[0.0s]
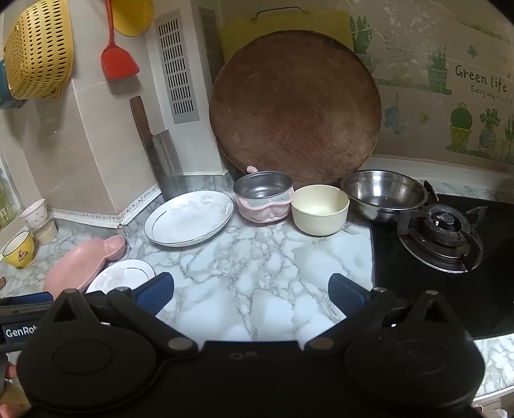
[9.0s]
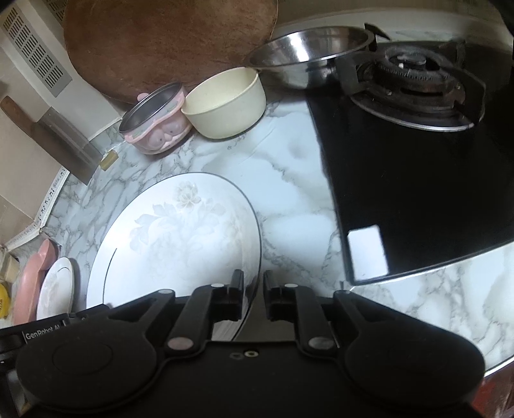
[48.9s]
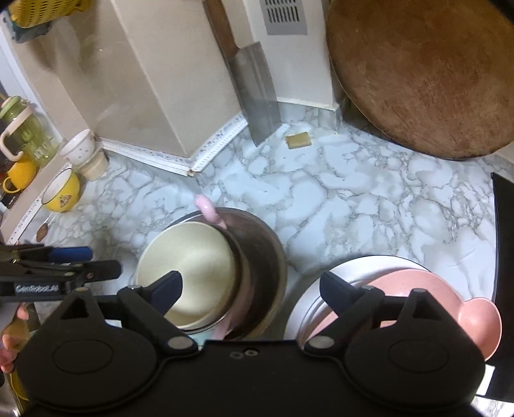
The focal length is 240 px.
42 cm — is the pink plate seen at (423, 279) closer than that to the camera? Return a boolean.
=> true
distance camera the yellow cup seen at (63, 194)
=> ~46.8 cm
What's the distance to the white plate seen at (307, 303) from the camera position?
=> ~24.2 cm
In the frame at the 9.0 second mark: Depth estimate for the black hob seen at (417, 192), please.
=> ~16.2 cm
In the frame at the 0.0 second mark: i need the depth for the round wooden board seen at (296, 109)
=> ~46.5 cm
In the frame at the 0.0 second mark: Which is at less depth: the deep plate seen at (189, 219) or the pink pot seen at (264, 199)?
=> the pink pot
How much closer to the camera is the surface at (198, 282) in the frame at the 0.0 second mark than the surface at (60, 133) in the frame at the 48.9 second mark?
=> 16.8 cm
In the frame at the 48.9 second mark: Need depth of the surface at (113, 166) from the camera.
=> ~58.9 cm
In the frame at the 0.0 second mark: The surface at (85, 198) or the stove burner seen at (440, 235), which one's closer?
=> the stove burner seen at (440, 235)
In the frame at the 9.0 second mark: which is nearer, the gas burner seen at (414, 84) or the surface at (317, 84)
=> the gas burner seen at (414, 84)
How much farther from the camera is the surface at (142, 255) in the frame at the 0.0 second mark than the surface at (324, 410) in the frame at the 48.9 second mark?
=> 43.6 cm
